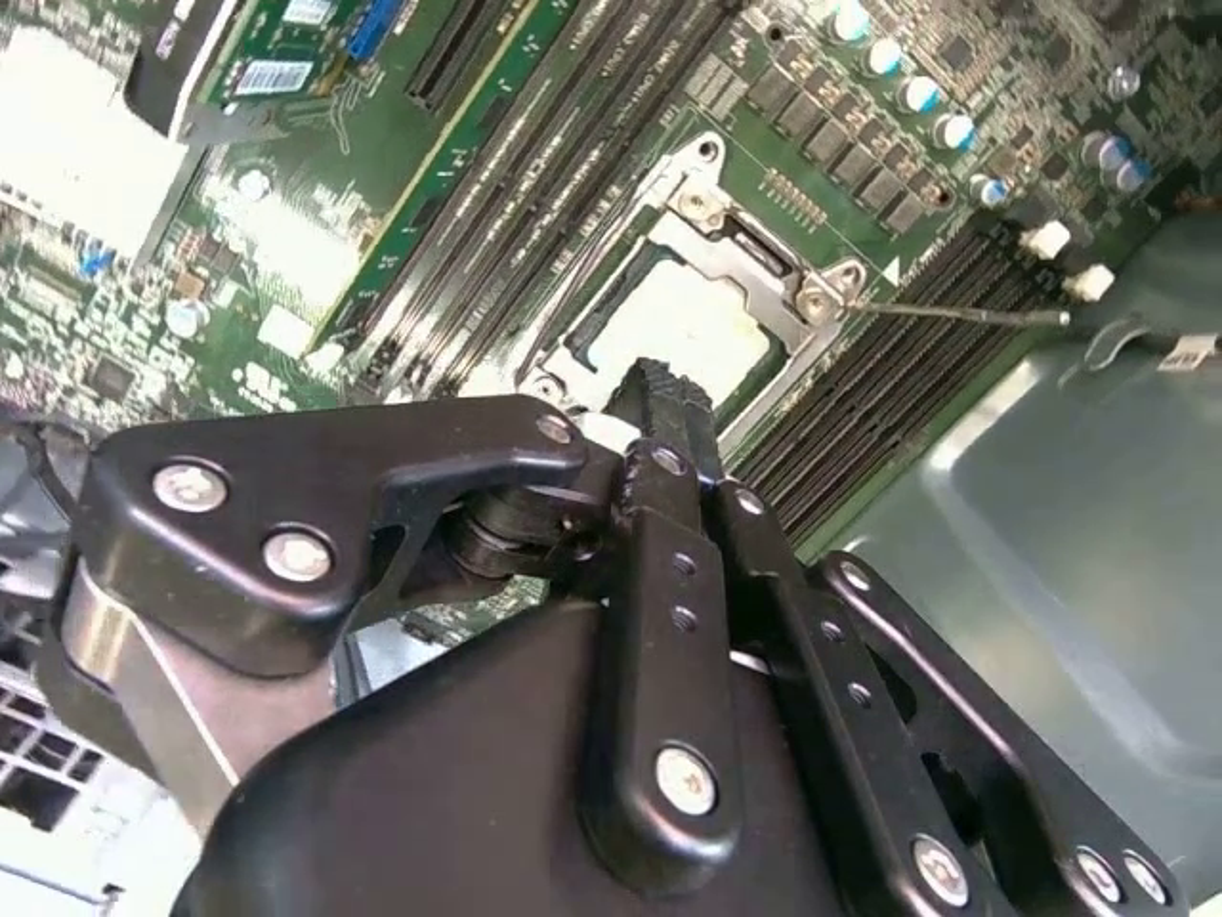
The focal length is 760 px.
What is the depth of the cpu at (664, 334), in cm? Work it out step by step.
True size ≈ 4.3 cm
Edge pixels: (628, 299), (727, 397)
Apparent size = √((727 - 628)² + (397 - 299)²) = 139 px
Distance = focal length · true size / apparent size = 760 · 4.3 / 139 = 23.5 cm
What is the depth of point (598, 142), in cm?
20.2
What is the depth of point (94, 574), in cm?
6.7
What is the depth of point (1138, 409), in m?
0.197
